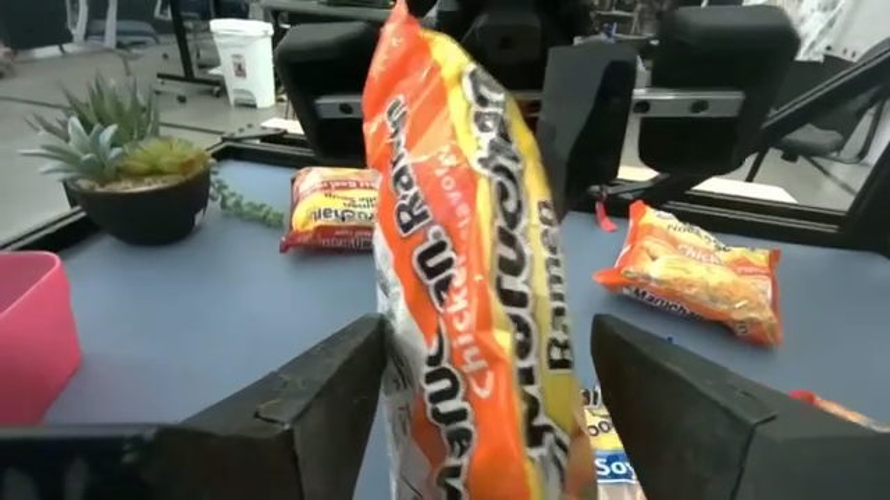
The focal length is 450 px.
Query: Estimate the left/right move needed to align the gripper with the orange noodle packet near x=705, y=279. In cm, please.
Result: right: 18.2
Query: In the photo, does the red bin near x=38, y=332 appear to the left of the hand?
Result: yes
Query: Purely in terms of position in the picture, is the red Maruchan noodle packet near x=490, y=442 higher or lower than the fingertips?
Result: lower
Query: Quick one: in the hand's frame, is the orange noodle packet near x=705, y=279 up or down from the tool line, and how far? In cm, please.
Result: down: 7.7
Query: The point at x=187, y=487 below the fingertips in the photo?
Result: yes
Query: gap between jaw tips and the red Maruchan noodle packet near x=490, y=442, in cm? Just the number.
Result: 3.7
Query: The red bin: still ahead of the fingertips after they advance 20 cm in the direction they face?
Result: no
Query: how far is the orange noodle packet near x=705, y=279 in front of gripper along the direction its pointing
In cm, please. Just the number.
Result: 21.3
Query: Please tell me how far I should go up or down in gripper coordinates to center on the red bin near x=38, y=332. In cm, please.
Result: down: 6.4
